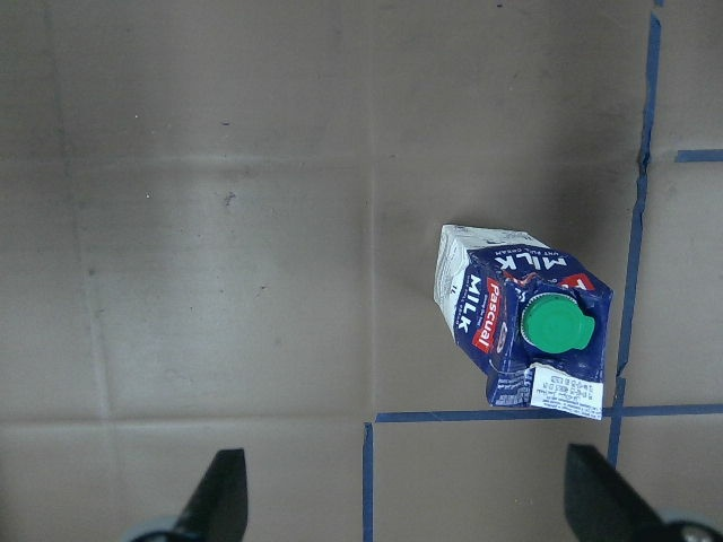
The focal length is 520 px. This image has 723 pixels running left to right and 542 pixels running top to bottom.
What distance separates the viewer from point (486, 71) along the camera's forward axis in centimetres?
42.0

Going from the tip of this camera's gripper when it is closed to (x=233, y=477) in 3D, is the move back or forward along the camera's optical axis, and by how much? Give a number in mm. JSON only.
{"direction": "back", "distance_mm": 27}

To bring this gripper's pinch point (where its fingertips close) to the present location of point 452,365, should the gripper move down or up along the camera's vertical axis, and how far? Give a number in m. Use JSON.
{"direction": "down", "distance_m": 0.027}

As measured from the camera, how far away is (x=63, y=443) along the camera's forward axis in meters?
0.487

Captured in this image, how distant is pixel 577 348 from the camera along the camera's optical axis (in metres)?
0.279

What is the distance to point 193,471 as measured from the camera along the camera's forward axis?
19.58 inches

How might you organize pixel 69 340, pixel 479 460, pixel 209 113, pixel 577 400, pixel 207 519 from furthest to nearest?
1. pixel 479 460
2. pixel 69 340
3. pixel 209 113
4. pixel 577 400
5. pixel 207 519

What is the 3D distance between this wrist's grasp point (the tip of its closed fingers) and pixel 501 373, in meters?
0.136

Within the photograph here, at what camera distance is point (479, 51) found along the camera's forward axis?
41.7 cm

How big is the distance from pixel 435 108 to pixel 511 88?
0.207ft

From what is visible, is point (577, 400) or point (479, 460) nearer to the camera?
point (577, 400)

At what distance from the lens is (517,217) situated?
17.64 inches

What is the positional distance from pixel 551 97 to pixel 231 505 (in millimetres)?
403

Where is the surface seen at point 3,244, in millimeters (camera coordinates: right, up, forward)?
(-305, 24, 444)

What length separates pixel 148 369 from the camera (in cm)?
47.2

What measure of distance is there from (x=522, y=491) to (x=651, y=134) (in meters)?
0.347

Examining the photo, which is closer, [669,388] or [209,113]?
[209,113]

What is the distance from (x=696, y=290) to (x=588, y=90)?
20.4 cm

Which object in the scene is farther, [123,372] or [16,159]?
[123,372]

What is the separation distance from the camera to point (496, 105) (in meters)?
0.427

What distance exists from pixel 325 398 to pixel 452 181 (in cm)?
22.5

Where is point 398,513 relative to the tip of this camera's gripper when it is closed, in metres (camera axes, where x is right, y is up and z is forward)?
(0.022, -0.178, 0.353)

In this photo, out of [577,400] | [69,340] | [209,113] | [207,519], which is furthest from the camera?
[69,340]

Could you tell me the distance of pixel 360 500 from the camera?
0.509 m

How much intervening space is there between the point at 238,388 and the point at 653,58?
44.9 cm

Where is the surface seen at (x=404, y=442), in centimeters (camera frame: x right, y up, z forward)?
(4.0, -16.0, 49.5)

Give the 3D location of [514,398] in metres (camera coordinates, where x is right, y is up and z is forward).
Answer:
(0.083, -0.068, 0.286)
